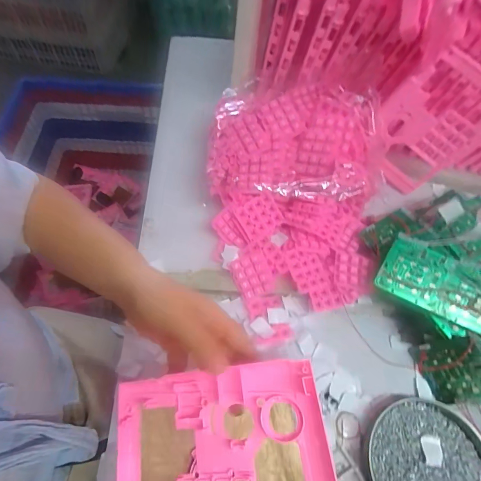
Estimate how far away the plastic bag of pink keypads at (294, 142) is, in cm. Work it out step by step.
Endpoints: (209, 142), (381, 143)
True size ≈ 24.9 cm
Apparent size = √((381 - 209)² + (143 - 142)²) = 172 px
Focal length ≈ 290 px
Distance = focal length × true size / apparent size = 290 × 24.9 / 172 = 42.0 cm
